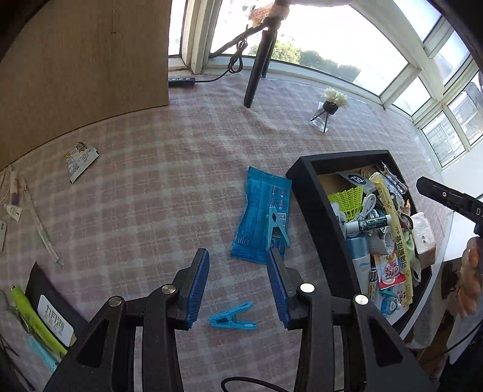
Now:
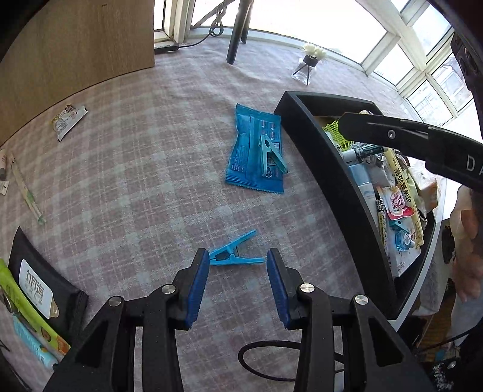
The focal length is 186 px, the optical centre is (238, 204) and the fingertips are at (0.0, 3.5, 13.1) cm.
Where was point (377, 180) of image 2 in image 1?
[376, 248]
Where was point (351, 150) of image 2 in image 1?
[355, 221]
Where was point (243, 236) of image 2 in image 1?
[242, 304]
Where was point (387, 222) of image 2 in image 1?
[377, 291]
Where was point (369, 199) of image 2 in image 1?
[363, 271]
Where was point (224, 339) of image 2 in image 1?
[218, 377]
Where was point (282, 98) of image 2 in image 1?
[296, 163]
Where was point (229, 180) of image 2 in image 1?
[234, 254]
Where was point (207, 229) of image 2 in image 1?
[211, 296]
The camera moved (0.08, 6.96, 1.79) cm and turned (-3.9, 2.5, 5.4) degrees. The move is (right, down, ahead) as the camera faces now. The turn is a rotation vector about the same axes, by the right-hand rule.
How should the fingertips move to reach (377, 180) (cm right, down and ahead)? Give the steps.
Match in image 1: (376, 248)
Lens distortion: too large to triangulate
Depth by eye ~ 21.7 cm
Right of the camera ~ 20.4 cm
Down from the camera ~ -3.6 cm
From the fingertips = (right, down, depth) - fingertips = (20.4, -3.6, 21.7) - (0.0, 3.5, 13.1) = (20.4, -7.1, 8.6) cm
Between the fingers? no
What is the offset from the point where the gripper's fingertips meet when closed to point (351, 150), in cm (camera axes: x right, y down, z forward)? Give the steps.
Match in image 1: (355, 221)
Lens distortion: too large to triangulate
Depth by eye ~ 21.2 cm
Right of the camera ~ 15.3 cm
Down from the camera ~ -7.5 cm
From the fingertips = (right, down, depth) - fingertips = (15.3, -7.5, 21.2) - (0.0, 3.5, 13.1) = (15.3, -11.0, 8.1) cm
Between the fingers? no
